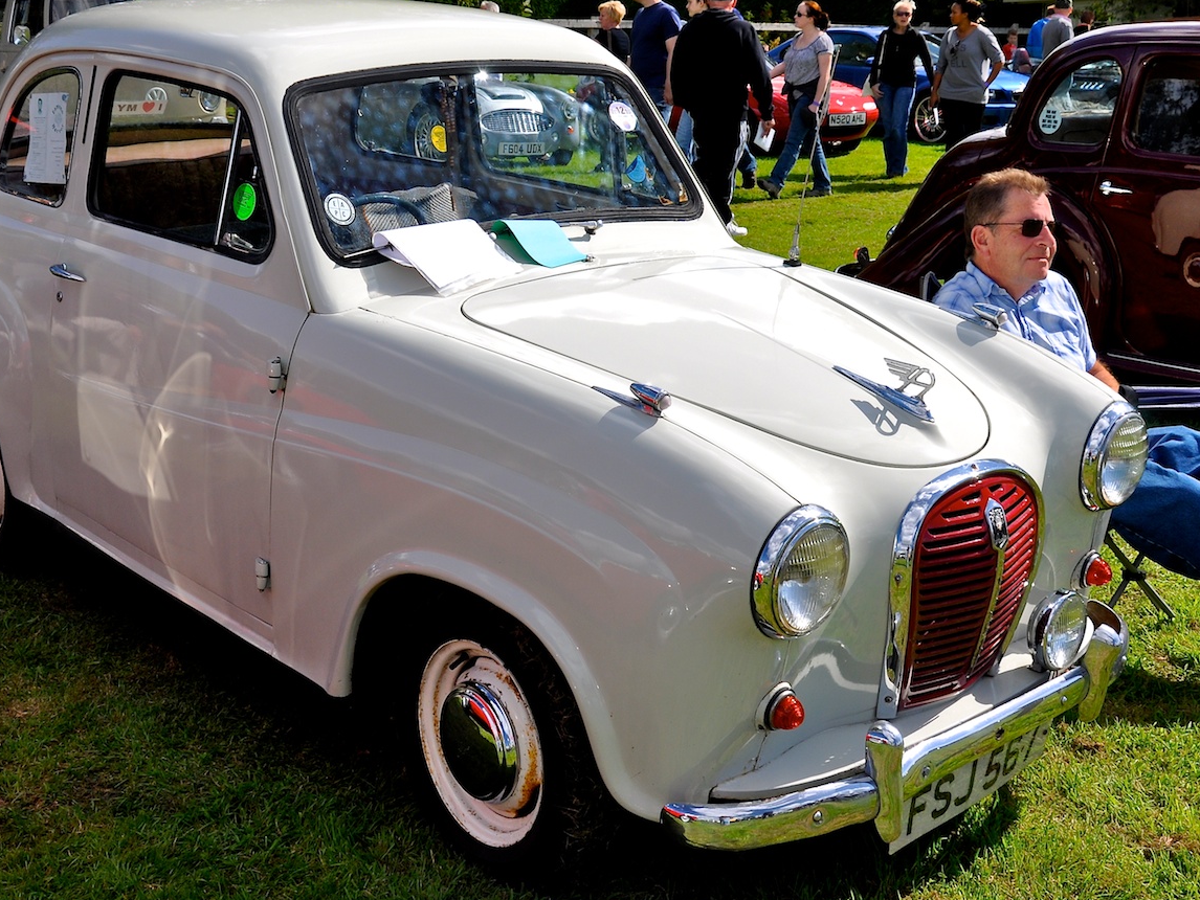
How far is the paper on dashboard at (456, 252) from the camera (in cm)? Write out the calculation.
Edge pixels: (373, 235), (522, 267)
Physical size ≈ 39.2 cm
Size in pixels = √((522 − 373)² + (267 − 235)²) = 152 px
Focal length ≈ 1410 px
Depth = focal length × physical size / size in pixels = 1410 × 39.2 / 152 = 363.6 cm
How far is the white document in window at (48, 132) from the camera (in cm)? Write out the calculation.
Edge pixels: (46, 92), (45, 183)
Physical size ≈ 29.0 cm
Size in pixels = √((46 − 45)² + (183 − 92)²) = 91 px
Depth = focal length × physical size / size in pixels = 1410 × 29.0 / 91 = 449.3 cm
